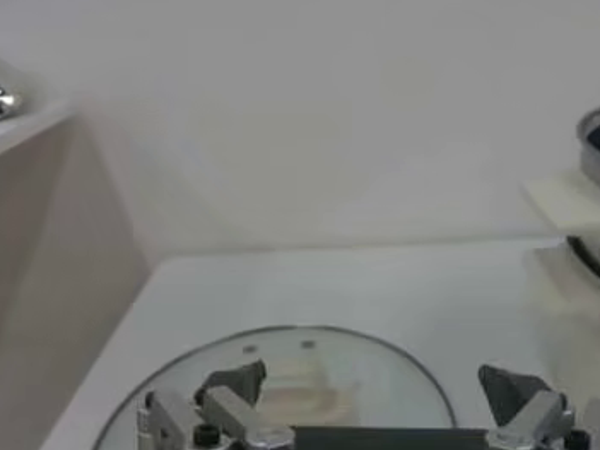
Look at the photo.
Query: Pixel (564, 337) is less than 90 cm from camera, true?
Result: Yes.
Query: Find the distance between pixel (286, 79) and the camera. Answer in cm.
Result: 65.2
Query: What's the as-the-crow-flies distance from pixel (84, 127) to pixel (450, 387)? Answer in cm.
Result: 51.5
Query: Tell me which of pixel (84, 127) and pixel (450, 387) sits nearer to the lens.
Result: pixel (450, 387)
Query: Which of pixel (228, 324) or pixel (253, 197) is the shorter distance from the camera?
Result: pixel (228, 324)
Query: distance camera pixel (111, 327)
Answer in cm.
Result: 81.3
